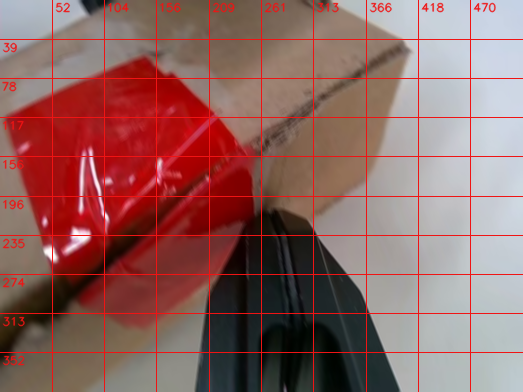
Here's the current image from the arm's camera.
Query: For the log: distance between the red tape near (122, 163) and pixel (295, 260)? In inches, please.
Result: 1.8
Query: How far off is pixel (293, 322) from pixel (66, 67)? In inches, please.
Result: 3.5
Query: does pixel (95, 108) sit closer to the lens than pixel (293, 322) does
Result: no
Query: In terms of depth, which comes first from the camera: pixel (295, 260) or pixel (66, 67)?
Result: pixel (295, 260)
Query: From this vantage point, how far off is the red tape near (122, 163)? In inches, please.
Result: 2.9
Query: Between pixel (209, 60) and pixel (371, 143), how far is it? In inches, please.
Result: 2.6
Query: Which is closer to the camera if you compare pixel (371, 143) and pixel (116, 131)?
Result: pixel (116, 131)
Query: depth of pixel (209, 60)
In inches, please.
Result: 3.5
